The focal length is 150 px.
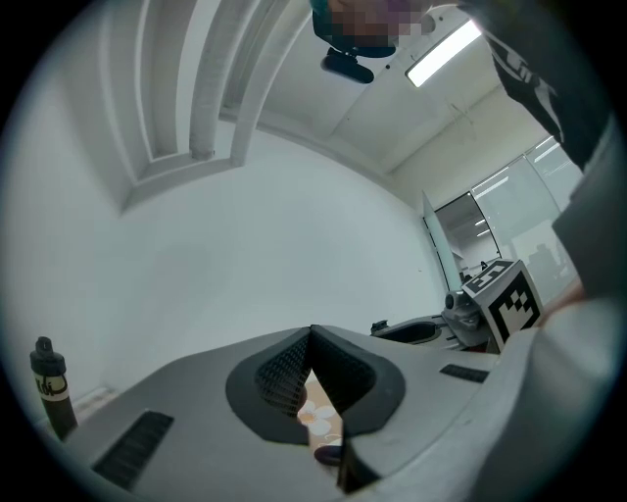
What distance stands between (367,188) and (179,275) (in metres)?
1.470

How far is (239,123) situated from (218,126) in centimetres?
44.4

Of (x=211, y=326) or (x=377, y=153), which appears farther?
(x=377, y=153)

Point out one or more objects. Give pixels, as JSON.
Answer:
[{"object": "small dark purple eggplant", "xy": [328, 454]}]

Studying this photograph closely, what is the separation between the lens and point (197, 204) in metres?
0.524

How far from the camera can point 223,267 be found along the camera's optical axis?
0.512m

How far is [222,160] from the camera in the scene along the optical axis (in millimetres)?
649

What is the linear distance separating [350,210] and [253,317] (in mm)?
883

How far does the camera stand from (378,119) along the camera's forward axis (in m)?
1.418

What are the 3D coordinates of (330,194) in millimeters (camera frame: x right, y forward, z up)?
(121, 966, 381)

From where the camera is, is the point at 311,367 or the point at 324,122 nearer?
the point at 311,367

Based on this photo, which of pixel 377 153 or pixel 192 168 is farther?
pixel 377 153

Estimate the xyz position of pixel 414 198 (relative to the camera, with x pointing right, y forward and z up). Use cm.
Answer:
(152.2, 188.7, 77.7)

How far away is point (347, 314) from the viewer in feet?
2.329

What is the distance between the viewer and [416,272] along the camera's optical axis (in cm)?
123.5

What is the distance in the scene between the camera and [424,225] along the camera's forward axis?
1.811 meters

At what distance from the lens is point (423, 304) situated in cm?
113.4

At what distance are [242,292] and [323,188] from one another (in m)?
0.799
